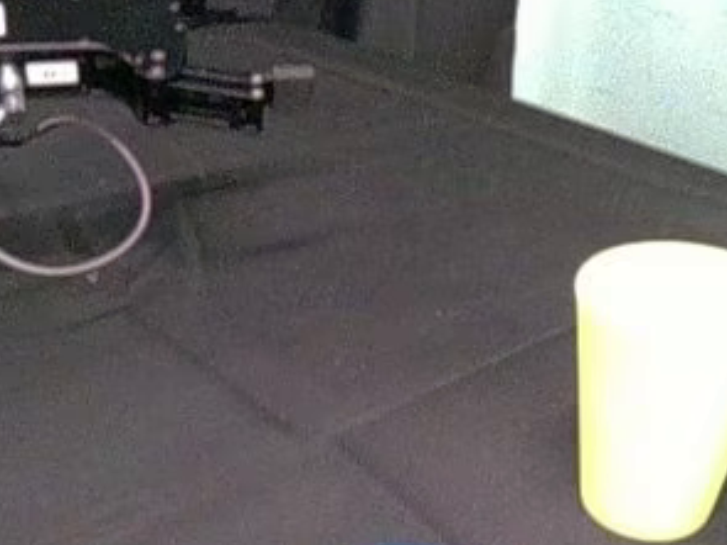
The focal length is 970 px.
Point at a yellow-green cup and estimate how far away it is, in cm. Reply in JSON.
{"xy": [698, 368], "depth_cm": 26.9}
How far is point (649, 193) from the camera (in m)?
0.553
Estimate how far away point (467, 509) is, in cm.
33.7
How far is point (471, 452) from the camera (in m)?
0.362
